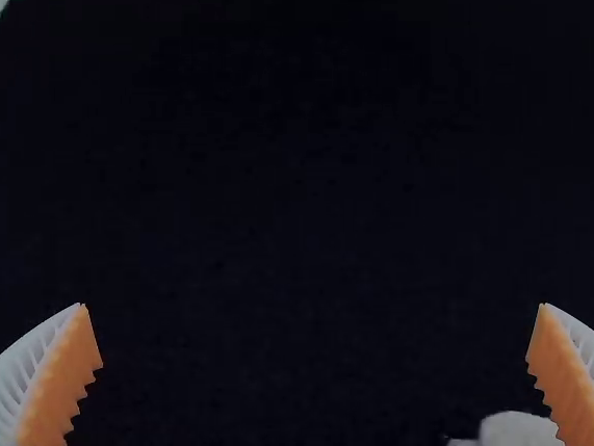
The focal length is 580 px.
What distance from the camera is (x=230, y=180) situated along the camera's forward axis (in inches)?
12.12

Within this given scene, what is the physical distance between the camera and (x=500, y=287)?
0.288m

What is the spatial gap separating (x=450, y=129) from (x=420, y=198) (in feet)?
0.200

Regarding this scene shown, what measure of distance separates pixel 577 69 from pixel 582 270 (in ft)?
0.643

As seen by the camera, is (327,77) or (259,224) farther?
(327,77)

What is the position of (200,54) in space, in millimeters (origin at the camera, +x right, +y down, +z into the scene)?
(-65, -111, 359)

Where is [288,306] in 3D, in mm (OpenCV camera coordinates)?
(-4, 40, 273)

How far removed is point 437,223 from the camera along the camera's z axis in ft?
1.003

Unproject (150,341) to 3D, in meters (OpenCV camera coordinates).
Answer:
(-0.069, 0.055, 0.257)

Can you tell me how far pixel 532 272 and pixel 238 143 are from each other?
0.180 m

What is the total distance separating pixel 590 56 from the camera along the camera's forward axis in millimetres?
416

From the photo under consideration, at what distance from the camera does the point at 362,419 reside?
0.808 feet

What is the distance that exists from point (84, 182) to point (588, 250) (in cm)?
29.7

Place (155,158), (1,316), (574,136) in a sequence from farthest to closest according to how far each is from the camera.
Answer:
(574,136) > (155,158) > (1,316)

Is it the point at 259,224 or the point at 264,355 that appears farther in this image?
the point at 259,224

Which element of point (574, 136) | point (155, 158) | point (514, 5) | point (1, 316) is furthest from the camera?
point (514, 5)

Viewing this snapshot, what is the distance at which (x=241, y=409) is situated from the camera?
244mm

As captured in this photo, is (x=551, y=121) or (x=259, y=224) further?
(x=551, y=121)

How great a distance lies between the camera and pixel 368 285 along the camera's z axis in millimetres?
282

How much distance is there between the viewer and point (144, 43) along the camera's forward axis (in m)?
0.362

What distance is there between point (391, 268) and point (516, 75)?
0.651 ft

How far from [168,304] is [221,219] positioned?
0.176 ft

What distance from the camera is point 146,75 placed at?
0.346 meters
